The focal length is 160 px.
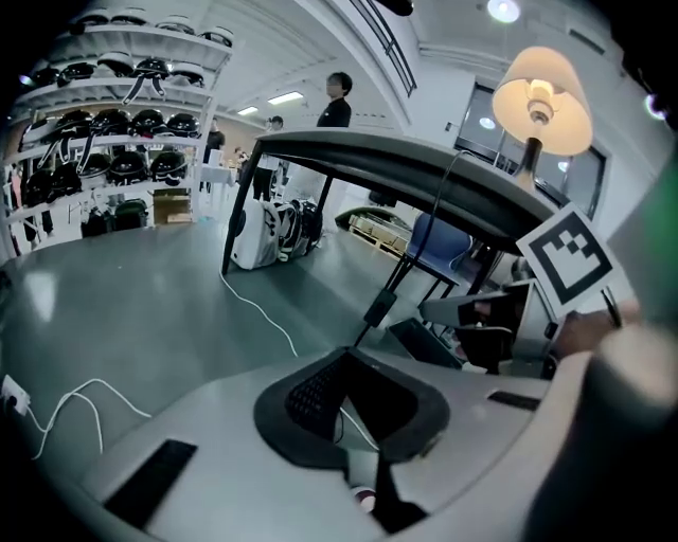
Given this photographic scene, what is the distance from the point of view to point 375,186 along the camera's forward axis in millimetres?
758

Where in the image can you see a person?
(337, 101)

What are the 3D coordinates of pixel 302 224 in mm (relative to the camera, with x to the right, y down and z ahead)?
(-287, -328, 1114)

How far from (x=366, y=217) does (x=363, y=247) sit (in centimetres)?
66.5

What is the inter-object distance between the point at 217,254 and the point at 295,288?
59.8 centimetres

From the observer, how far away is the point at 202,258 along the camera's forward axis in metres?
0.828

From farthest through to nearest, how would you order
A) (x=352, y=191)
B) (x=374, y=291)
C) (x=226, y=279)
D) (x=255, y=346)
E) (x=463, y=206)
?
(x=352, y=191), (x=374, y=291), (x=226, y=279), (x=255, y=346), (x=463, y=206)

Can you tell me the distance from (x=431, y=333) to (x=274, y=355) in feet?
1.959

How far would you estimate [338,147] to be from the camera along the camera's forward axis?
1.112 ft

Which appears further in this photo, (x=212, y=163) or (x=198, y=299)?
(x=212, y=163)

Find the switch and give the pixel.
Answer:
(380, 309)

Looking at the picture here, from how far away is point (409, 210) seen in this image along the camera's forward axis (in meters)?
2.895

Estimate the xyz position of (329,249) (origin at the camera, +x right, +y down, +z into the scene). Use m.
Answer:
(-0.128, -0.219, 1.647)

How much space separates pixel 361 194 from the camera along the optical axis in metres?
3.024

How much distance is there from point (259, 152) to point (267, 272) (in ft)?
2.193

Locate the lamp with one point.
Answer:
[543, 101]

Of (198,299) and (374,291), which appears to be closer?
(198,299)

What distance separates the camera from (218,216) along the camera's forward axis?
147.0 centimetres

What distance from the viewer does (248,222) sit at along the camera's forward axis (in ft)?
2.588

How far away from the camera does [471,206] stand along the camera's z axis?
231mm
